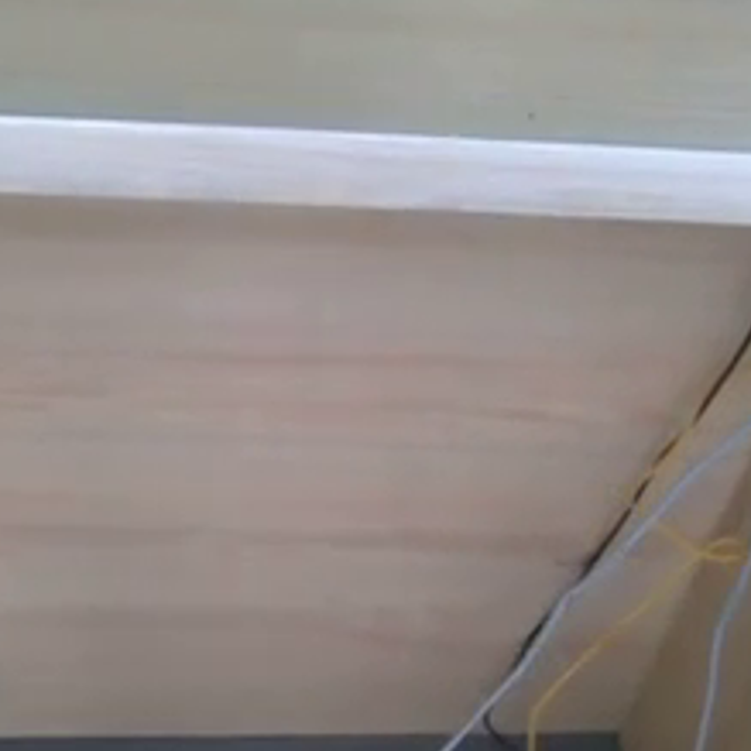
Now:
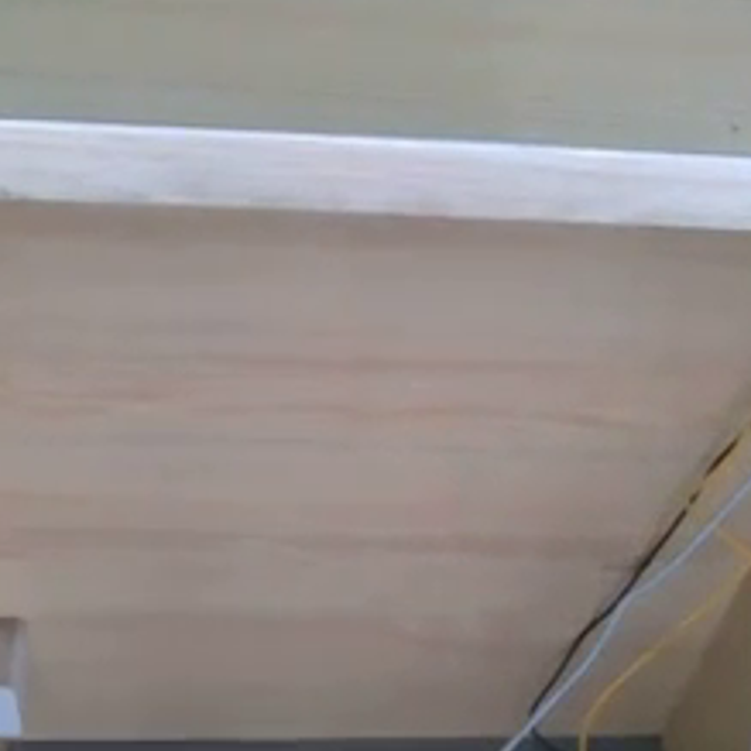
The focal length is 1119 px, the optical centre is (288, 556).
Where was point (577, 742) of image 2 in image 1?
[527, 738]
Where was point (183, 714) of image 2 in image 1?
[137, 711]
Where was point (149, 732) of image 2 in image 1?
[104, 728]
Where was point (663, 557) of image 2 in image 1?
[611, 553]
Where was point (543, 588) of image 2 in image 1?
[493, 584]
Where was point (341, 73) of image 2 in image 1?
[155, 60]
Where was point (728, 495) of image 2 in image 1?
[667, 490]
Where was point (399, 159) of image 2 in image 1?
[196, 144]
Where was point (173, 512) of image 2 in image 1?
[117, 508]
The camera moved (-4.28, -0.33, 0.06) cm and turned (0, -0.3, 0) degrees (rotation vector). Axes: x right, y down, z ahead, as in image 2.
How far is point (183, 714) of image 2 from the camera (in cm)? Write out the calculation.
In image 1: (137, 711)
Lens distortion: small
Without the rotation = (137, 711) rotated by (0, 0.3, 0) degrees = (143, 711)
Disparity in x = 143 − 183 = -40 px
Pixels from centre = 143 − 288 = -145 px
Depth = (focal length × move right − pixels from centre × move ahead) / disparity = (1119 × (-4.28) − (-145) × 0.06) / (-40) = (-4789.32 − (-8.7)) / (-40) = -4780.62 / (-40) = 119.5 cm
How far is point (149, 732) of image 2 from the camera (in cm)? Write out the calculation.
In image 1: (104, 728)
Lens distortion: small
Without the rotation = (104, 728) rotated by (0, 0.3, 0) degrees = (110, 728)
Disparity in x = 110 − 149 = -39 px
Pixels from centre = 110 − 288 = -178 px
Depth = (focal length × move right − pixels from centre × move ahead) / disparity = (1119 × (-4.28) − (-178) × 0.06) / (-39) = (-4789.32 − (-10.68)) / (-39) = -4778.64 / (-39) = 122.5 cm
